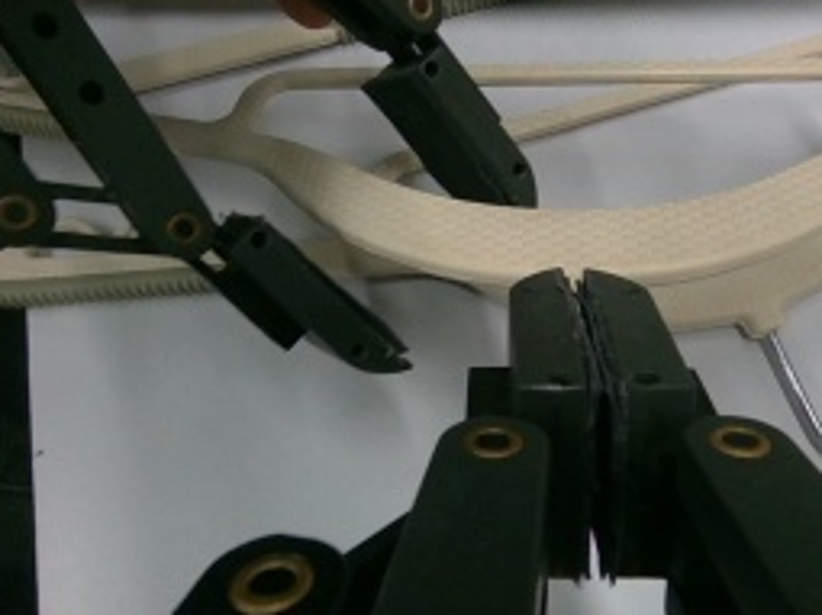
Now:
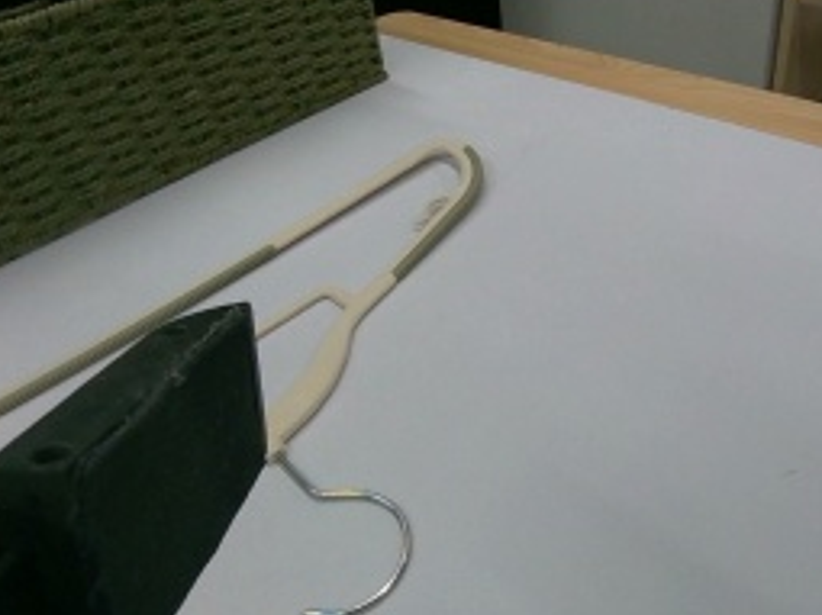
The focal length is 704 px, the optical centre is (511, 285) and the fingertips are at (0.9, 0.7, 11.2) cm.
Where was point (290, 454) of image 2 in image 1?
[786, 329]
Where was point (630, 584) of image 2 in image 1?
out of view
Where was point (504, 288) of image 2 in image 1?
out of view
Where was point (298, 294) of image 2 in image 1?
out of view
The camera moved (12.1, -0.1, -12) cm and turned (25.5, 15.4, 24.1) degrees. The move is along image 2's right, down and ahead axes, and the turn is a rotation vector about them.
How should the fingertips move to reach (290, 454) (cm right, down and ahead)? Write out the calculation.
In image 1: (786, 329)
Lens distortion: small
Without the rotation = (786, 329) rotated by (-25.5, -15.4, -24.1) degrees = (664, 564)
Shift in x = 664 - 290 = 374 px
Pixels from centre = 664 - 511 = 153 px
Depth = (focal length * move right - pixels from centre * move ahead) / shift = (704 * 12.1 - 153 * (-12)) / 374 = (8518.4 - (-1836)) / 374 = 10354.4 / 374 = 27.7 cm
Right of the camera = (x - centre x) * depth / focal length = (290 - 511) * 27.7 / 704 = -8.7 cm
Down from the camera = (y - centre y) * depth / focal length = (454 - 285) * 27.7 / 704 = 6.6 cm
From the fingertips = (right, down, depth) - fingertips = (-8.7, 6.6, 27.7) - (0.9, 0.7, 11.2) = (-9.6, 5.9, 16.5) cm
Is that point where the fingertips would close? no
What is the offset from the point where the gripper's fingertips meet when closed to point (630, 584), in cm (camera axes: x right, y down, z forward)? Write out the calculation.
In image 1: out of view, so can't triangulate
Depth by eye ~ 22.1 cm
Right of the camera = (x - centre x) * depth / focal length = (630 - 511) * 22.1 / 704 = 3.7 cm
Down from the camera = (y - centre y) * depth / focal length = (584 - 285) * 22.1 / 704 = 9.4 cm
From the fingertips = (right, down, depth) - fingertips = (3.7, 9.4, 22.1) - (0.9, 0.7, 11.2) = (2.8, 8.7, 10.9) cm
Is that point where the fingertips would close? no
